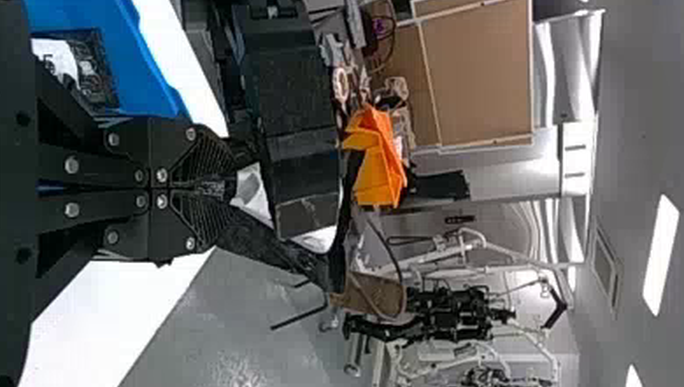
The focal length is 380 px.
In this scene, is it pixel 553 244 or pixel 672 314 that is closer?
pixel 672 314

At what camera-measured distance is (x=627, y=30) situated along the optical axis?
3395 mm

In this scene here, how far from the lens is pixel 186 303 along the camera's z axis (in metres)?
1.684

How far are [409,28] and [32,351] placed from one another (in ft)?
11.078

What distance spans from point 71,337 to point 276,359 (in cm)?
201.6

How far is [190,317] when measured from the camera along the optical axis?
5.532 feet

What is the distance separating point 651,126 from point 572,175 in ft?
3.753

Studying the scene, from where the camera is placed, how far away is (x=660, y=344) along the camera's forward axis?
3.440 meters

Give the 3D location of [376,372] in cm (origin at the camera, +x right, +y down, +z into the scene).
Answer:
(34.5, 178.8, 381.5)

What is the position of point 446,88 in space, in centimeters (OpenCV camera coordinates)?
(96.4, -97.3, 345.6)

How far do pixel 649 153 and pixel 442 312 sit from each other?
235.5 cm

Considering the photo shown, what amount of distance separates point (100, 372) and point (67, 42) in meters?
0.362

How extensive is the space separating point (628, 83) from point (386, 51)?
2351 mm

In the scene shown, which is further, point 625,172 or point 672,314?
point 625,172

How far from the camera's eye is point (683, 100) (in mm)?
2727

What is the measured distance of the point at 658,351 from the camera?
3501mm

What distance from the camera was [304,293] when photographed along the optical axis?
268.8 cm

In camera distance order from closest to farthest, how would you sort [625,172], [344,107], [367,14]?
[344,107]
[367,14]
[625,172]

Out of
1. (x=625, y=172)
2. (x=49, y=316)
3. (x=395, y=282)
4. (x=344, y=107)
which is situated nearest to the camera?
(x=49, y=316)

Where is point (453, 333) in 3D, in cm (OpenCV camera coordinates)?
(90.4, 113.7, 306.6)

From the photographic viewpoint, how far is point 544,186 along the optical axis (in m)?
4.630

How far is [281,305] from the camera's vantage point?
7.836 ft

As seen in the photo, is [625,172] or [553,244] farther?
[553,244]
